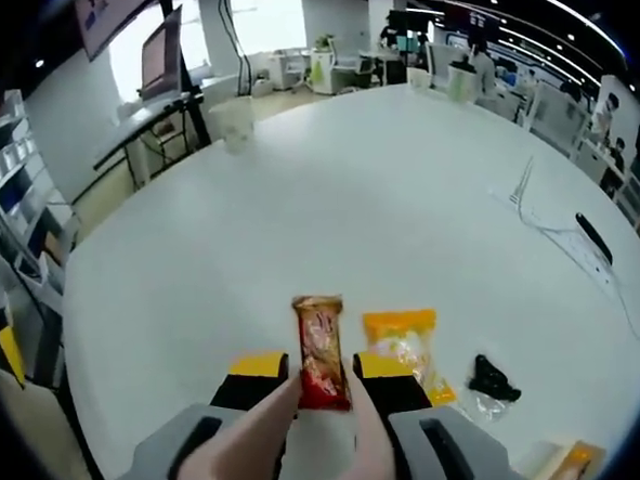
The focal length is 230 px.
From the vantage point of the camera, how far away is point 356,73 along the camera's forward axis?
261.2 centimetres

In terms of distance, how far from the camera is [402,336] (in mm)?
133

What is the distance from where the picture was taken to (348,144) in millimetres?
332

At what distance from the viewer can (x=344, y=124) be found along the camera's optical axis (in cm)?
39.4

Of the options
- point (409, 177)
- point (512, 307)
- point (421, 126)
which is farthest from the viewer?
point (421, 126)

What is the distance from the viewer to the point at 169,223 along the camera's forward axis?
0.812 feet

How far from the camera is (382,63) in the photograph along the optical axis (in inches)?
100.27

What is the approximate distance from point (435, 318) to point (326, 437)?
0.109 meters

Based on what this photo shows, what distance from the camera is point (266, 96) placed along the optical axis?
3.492 metres

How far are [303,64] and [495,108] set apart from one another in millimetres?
3158

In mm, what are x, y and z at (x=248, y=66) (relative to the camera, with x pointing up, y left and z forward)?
(3189, 1304, 3166)

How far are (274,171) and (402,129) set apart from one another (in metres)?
0.254

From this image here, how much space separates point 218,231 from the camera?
0.229 m

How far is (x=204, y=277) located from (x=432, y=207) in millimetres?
244

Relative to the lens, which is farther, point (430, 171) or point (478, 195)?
point (430, 171)

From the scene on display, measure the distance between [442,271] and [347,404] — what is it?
0.434ft

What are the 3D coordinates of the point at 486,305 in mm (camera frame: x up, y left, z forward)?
(-53, -141, 150)

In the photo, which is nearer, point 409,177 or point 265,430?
point 265,430

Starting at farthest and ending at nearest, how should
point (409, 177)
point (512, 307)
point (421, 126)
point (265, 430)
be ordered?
point (421, 126)
point (409, 177)
point (512, 307)
point (265, 430)

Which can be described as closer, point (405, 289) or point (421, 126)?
point (405, 289)

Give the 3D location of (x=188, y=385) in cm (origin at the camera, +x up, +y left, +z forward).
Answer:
(-10.9, 10.0, 12.7)

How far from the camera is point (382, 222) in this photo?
21.9cm

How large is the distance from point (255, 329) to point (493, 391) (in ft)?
0.610
